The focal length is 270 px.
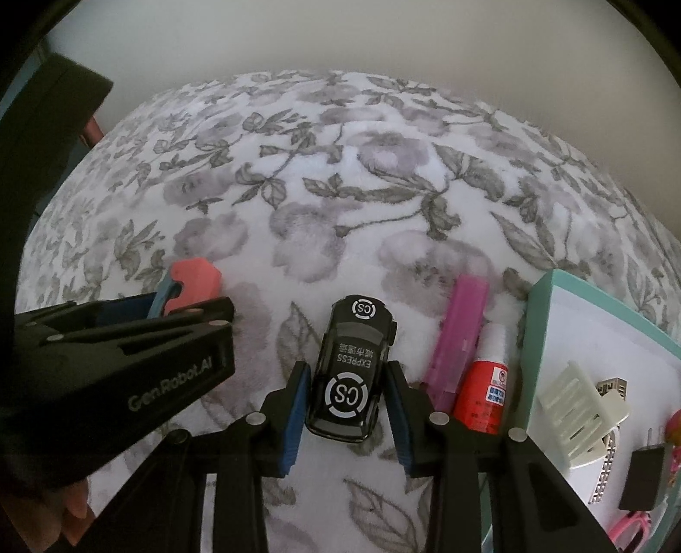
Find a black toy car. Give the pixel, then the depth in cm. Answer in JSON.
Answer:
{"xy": [349, 375], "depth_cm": 10.5}

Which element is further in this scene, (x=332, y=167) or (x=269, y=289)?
(x=332, y=167)

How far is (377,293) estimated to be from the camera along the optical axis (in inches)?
5.85

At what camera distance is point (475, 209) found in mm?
172

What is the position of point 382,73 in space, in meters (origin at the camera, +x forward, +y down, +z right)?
(0.304, -0.301, 0.060)

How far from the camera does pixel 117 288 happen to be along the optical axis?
167 millimetres

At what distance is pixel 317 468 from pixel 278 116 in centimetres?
31.9

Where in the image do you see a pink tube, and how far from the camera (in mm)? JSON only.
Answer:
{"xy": [461, 335], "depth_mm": 121}

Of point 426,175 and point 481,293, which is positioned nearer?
point 481,293

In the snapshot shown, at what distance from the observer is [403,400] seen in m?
0.087

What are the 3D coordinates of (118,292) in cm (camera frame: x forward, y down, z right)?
(16.6, 0.8, -18.6)

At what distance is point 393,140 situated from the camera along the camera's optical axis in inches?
7.86

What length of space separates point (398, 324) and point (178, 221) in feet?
0.623

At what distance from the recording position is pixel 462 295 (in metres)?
0.133

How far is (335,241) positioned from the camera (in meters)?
0.166

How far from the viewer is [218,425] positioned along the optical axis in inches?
4.68

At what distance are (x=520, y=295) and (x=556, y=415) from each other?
0.256 feet

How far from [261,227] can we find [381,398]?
134mm

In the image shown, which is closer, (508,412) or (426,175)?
(508,412)
